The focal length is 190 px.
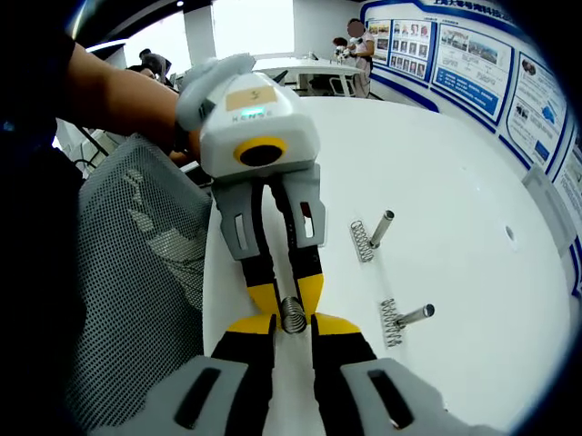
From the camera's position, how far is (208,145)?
81 mm

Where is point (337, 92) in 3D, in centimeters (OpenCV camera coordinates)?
(50.3, -153.6, 181.2)

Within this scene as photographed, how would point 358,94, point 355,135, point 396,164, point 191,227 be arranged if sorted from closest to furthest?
point 191,227 < point 396,164 < point 355,135 < point 358,94

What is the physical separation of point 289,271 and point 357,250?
86mm

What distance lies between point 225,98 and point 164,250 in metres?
0.186

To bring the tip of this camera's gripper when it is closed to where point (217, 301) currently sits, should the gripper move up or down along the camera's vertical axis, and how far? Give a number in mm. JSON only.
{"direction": "down", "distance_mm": 23}

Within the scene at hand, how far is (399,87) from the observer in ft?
7.164

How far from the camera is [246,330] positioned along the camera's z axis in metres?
0.081

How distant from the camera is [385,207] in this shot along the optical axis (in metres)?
0.263

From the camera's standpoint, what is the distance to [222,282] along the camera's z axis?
201 millimetres

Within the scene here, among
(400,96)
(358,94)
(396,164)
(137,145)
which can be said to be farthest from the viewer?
(400,96)

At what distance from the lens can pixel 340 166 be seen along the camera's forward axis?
32.2 centimetres

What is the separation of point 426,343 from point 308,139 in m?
0.232

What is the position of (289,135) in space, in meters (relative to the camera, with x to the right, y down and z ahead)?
(-0.002, -0.043, 0.087)

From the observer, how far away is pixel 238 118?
0.250ft

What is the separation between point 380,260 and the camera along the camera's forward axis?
0.212m

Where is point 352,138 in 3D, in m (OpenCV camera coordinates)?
(0.130, -0.193, 0.388)

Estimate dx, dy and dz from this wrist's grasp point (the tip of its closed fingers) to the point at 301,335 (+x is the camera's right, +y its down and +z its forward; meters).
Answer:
(0.003, 0.048, 0.041)

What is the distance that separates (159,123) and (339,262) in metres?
0.278

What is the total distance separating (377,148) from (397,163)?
59mm

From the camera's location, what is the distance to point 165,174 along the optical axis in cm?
21.0

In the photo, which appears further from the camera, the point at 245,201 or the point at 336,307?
the point at 336,307

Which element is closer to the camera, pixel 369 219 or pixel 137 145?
pixel 137 145

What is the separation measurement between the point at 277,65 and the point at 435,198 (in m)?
2.154

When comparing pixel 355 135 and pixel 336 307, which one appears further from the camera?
pixel 355 135

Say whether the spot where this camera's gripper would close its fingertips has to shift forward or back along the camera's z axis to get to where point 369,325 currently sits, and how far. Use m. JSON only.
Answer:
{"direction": "forward", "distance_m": 0.042}

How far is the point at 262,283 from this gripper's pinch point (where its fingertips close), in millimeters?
35
